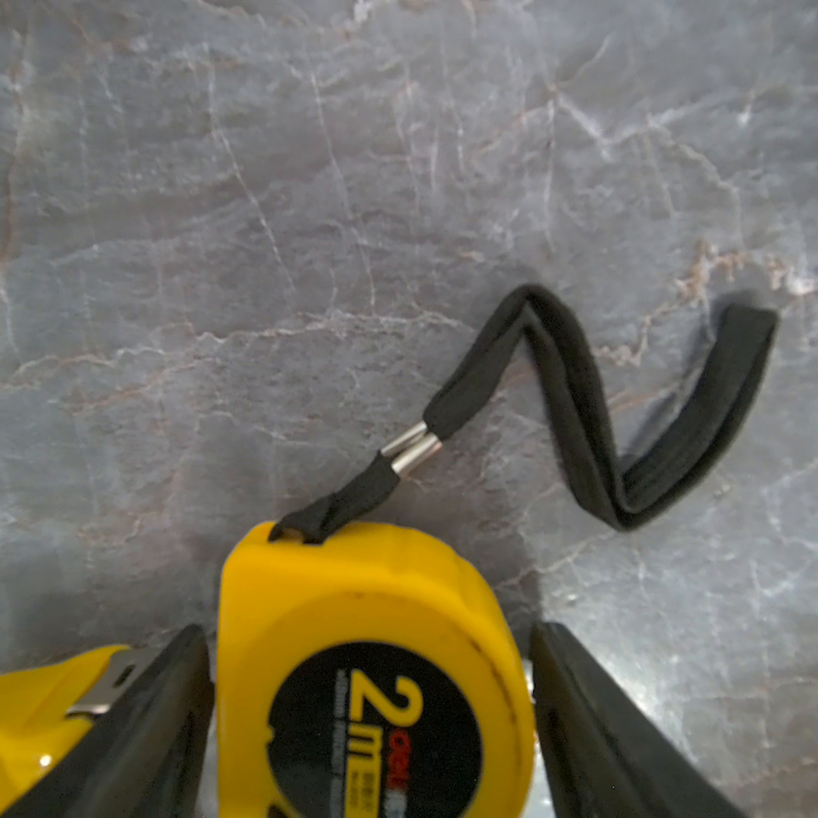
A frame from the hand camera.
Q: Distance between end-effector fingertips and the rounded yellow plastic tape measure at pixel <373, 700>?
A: 2.3 cm
